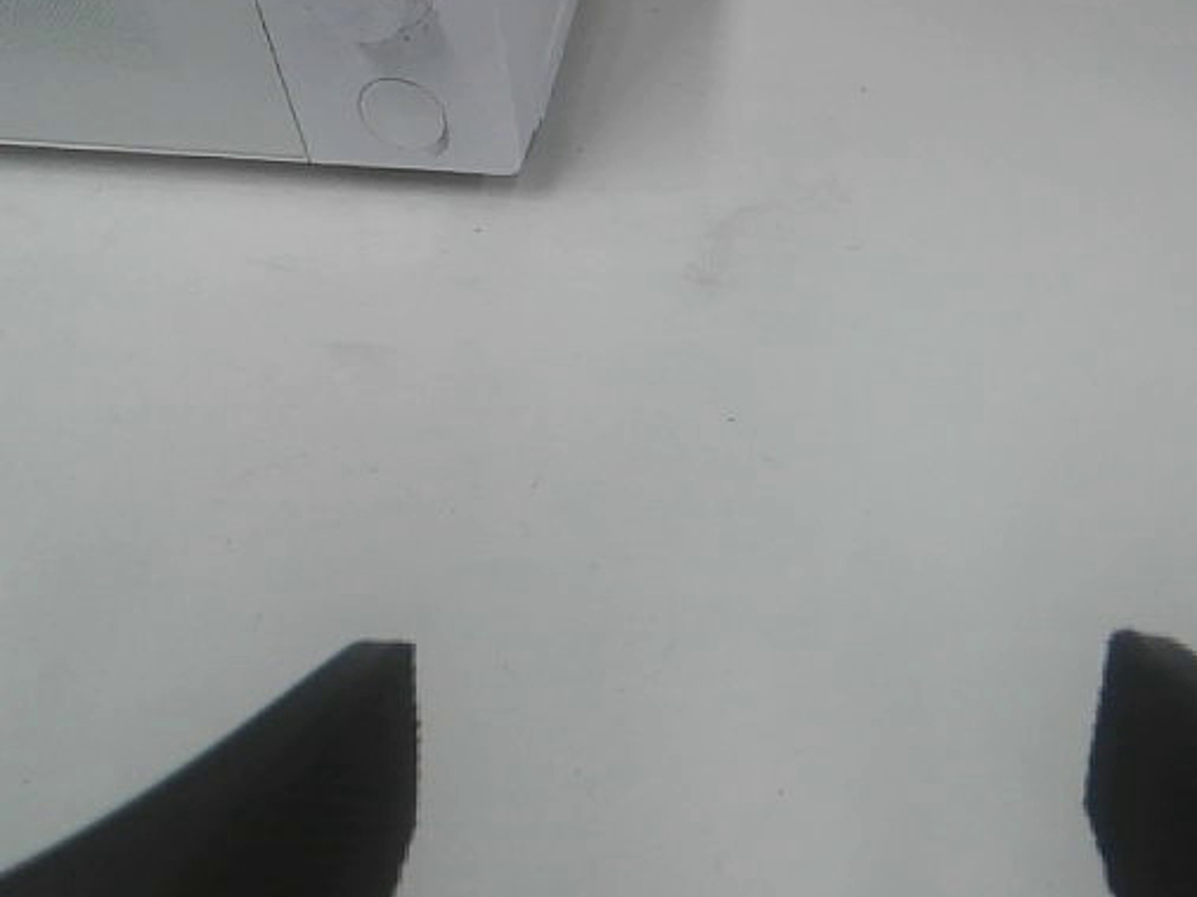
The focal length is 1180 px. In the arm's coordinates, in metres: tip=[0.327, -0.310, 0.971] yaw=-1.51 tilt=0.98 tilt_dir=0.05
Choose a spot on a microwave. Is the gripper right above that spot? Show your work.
Microwave: at (263, 13)
Going straight down, the gripper lands: below the image
Gap right in the image ≈ -0.181 m
Gap up in the image ≈ 0.354 m
Image right, in the arm's axes = (cos(yaw), sin(yaw)) = (cos(-1.51), sin(-1.51)) = (0.061, -0.998)
Image up, in the arm's axes = (-sin(yaw), cos(yaw)) = (0.998, 0.061)
Move = gap right · image right + gap up · image up = -0.181 · (0.061, -0.998) + 0.354 · (0.998, 0.061) = (0.342, 0.202) m
Goal = tip + move = (0.327, -0.310) + (0.342, 0.202) = (0.669, -0.108) m
Length of the move = √(0.342² + 0.202²) = 0.397 m
Lined up (within 0.02 m)? 0.397 ≥ 0.02, so no
